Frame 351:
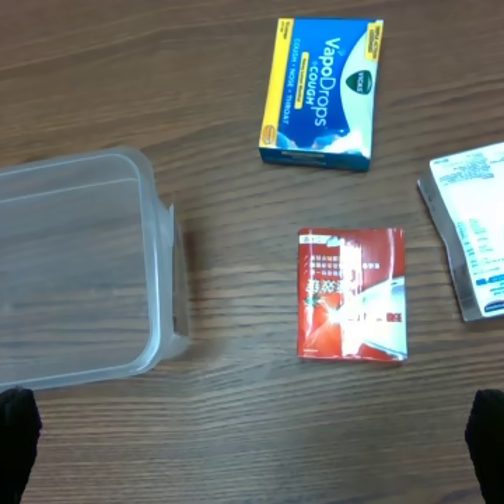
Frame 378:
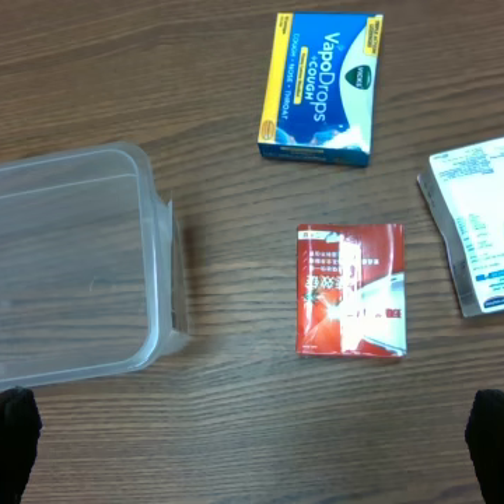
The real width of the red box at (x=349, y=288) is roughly seven centimetres.
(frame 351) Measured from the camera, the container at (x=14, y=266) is thirty-seven centimetres away.
